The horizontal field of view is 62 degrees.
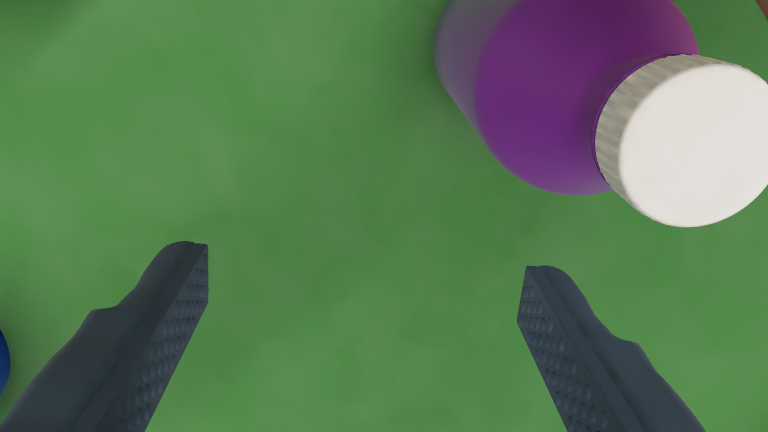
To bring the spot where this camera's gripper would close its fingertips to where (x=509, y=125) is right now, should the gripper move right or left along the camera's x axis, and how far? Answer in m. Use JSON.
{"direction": "right", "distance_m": 0.044}

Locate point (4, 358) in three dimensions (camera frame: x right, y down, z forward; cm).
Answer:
(-23.2, 8.7, 39.3)

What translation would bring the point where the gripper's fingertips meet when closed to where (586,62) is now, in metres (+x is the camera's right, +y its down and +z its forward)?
(0.060, -0.060, 0.010)

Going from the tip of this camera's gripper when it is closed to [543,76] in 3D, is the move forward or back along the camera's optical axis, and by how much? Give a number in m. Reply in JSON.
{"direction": "forward", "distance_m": 0.020}

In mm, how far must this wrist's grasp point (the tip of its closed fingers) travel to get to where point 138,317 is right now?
62

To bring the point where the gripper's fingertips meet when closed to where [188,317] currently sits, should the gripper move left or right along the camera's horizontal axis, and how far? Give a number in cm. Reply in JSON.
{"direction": "left", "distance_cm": 4.0}

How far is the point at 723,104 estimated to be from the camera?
0.14 meters

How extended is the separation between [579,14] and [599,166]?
0.180 feet

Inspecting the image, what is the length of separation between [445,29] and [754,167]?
0.607 feet

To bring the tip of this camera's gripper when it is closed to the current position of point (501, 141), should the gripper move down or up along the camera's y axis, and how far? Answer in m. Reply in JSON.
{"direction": "up", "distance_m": 0.042}

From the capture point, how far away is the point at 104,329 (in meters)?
0.12

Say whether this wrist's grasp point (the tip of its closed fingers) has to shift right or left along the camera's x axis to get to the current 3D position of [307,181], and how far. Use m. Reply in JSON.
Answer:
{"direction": "left", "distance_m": 0.039}

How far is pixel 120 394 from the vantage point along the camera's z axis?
0.338ft

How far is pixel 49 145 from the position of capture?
1.160ft

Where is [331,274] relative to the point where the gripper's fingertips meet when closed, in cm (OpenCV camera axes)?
(-2.7, 1.8, 22.0)

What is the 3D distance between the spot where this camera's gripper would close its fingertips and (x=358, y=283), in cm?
22.4

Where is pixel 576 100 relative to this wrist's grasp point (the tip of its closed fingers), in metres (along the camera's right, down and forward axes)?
(0.058, -0.049, 0.010)

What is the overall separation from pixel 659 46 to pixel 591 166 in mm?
37

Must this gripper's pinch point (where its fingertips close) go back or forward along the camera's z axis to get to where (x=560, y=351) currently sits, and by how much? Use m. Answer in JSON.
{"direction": "back", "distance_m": 0.031}

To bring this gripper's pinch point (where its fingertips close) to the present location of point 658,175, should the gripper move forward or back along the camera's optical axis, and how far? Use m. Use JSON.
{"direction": "back", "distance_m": 0.023}
